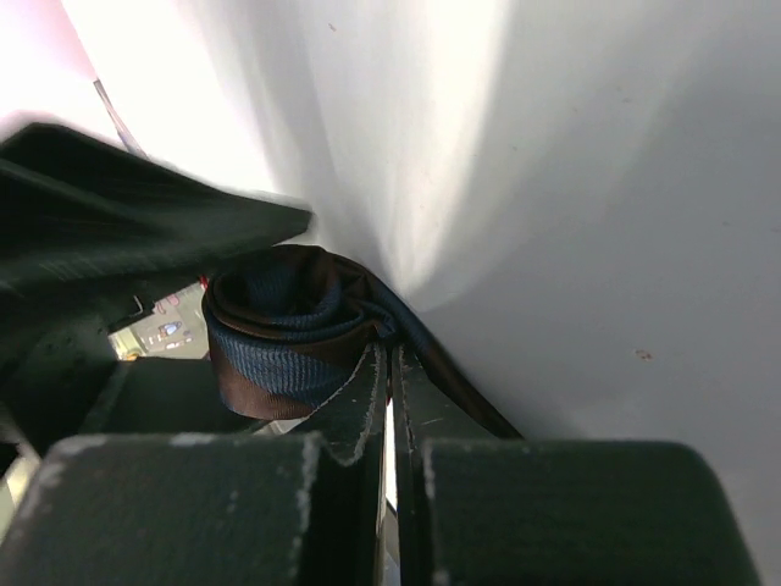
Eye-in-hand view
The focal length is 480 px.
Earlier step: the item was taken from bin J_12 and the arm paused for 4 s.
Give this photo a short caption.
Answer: Gripper beside a rolled tie on white cloth
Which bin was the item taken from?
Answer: The item was taken from bin J_12.
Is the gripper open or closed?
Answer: Closed
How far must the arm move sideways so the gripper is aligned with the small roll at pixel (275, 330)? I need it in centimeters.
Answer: 3.4 cm left
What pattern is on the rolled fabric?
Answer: Dark blue and brown stripes
